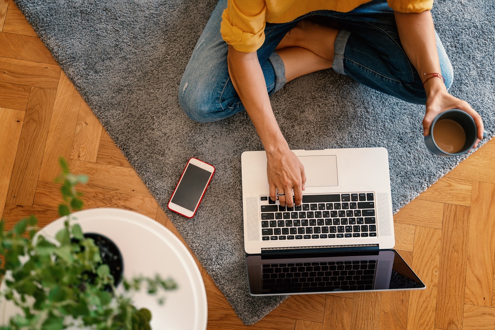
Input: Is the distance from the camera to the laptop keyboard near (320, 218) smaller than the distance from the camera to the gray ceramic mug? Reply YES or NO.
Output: NO
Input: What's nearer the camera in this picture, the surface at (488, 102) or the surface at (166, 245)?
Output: surface at (166, 245)
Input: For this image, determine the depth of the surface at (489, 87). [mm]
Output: 1140
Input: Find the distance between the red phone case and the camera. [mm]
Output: 1086
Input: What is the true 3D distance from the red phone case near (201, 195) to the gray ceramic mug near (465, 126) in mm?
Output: 601
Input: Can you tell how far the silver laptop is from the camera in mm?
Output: 1016
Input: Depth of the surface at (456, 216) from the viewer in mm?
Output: 1107
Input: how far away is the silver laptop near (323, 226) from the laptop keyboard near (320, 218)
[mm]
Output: 21
